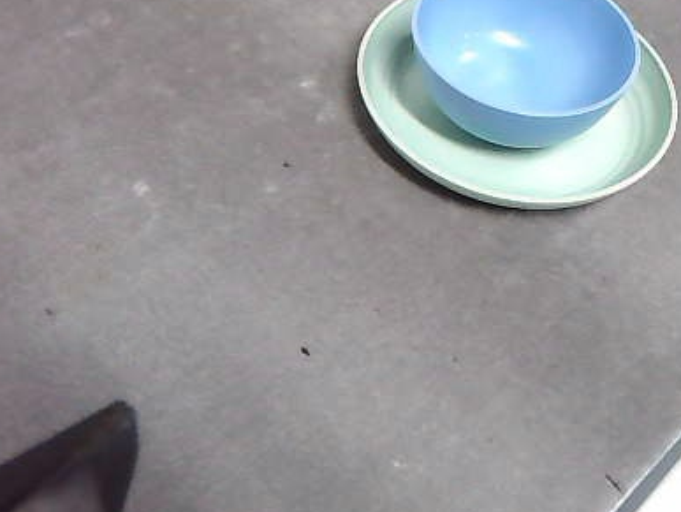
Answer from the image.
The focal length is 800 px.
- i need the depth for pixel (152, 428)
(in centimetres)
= 37.4
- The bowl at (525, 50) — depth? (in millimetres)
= 513
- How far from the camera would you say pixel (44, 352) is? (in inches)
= 15.5
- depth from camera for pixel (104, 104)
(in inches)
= 19.2
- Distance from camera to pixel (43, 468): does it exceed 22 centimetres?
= No
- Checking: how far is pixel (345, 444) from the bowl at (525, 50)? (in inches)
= 11.4
